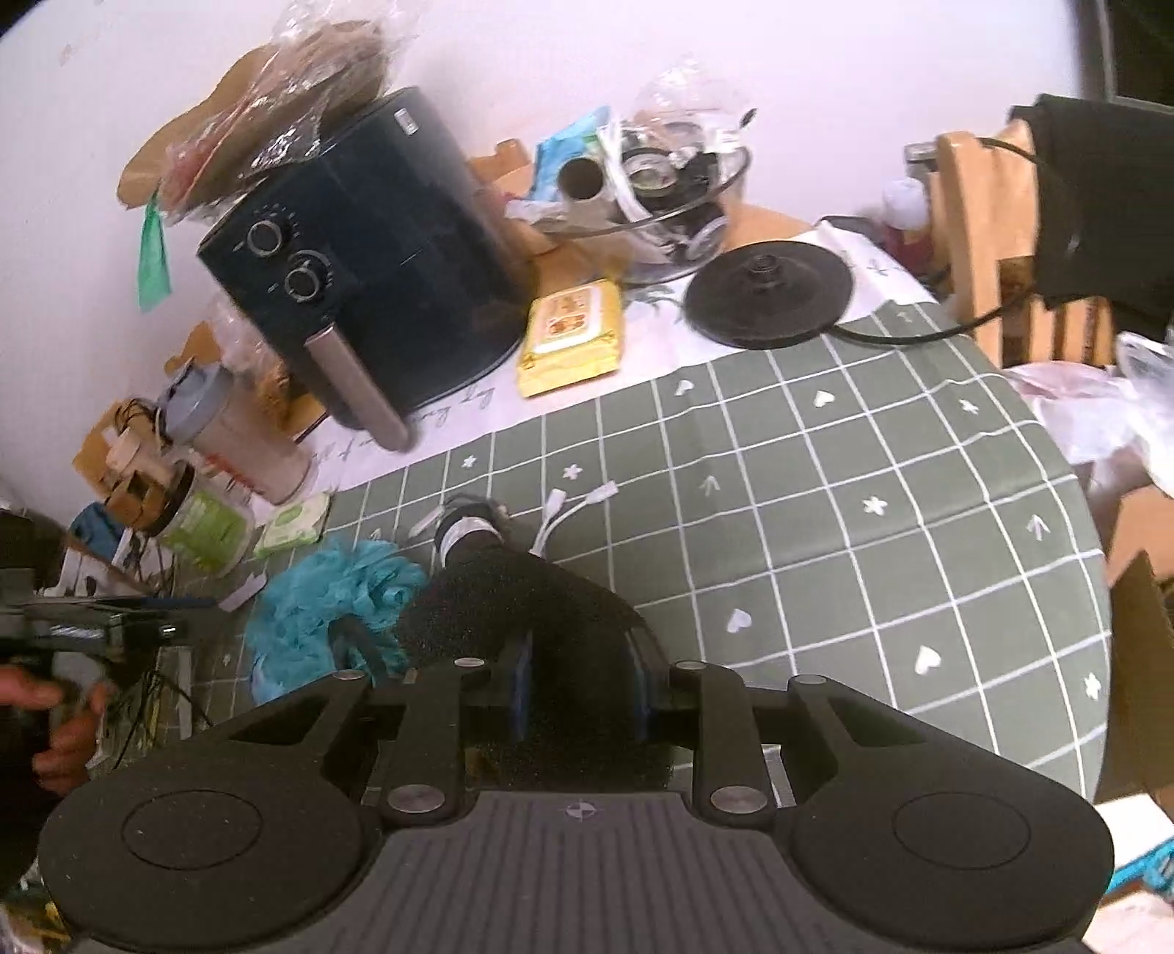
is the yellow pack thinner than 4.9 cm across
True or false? False.
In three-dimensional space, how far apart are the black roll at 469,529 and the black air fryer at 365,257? It's about 25.0 cm.
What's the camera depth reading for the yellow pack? About 44.2 cm.
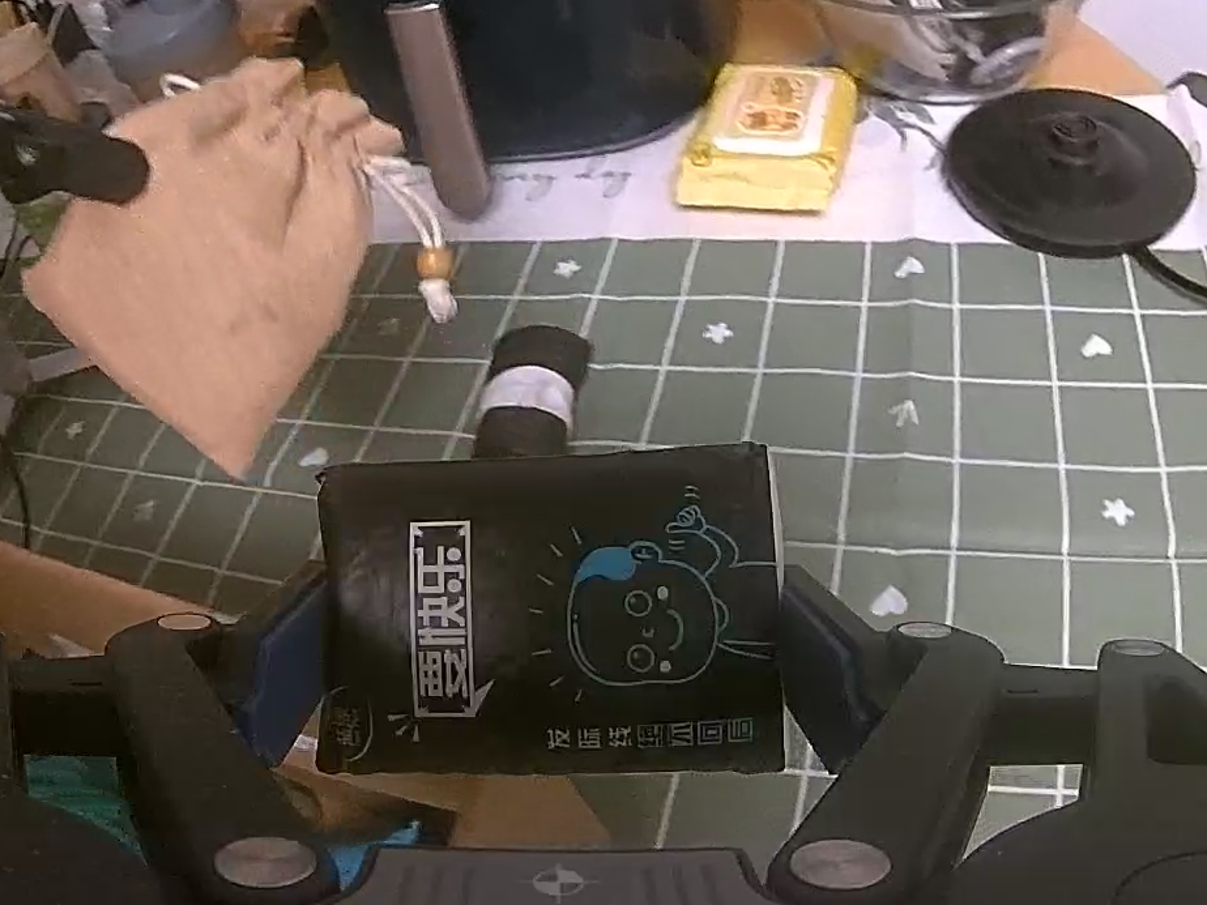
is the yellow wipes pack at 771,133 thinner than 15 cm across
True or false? True.
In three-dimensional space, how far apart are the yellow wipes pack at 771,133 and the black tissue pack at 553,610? It's about 45.6 cm.
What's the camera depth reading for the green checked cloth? About 41.9 cm.
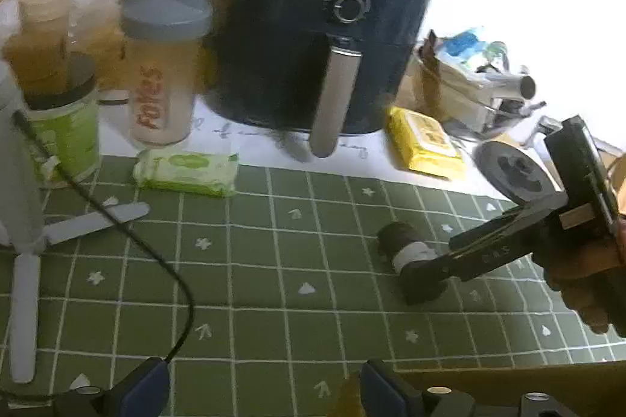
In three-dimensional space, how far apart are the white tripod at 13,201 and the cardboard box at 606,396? It's about 47.1 cm.
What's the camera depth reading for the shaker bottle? About 39.5 cm.
